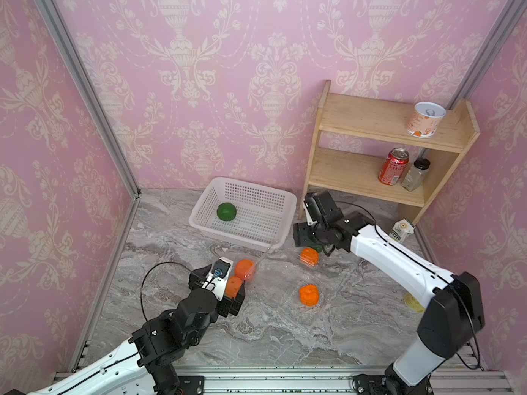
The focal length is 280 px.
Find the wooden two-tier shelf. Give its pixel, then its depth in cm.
(385, 123), 80.2 cm
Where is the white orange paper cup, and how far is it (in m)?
(425, 122), 0.724 m
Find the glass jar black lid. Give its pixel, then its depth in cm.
(413, 181), 89.8 cm
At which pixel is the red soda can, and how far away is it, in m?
(392, 168), 0.885 m
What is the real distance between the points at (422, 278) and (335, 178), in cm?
54.7
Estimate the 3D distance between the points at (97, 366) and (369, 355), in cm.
69.9
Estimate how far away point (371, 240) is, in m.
0.557
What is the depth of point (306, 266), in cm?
94.7
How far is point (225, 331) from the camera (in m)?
0.858
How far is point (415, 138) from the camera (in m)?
0.758
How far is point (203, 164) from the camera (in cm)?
115.6
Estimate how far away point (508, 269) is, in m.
0.770
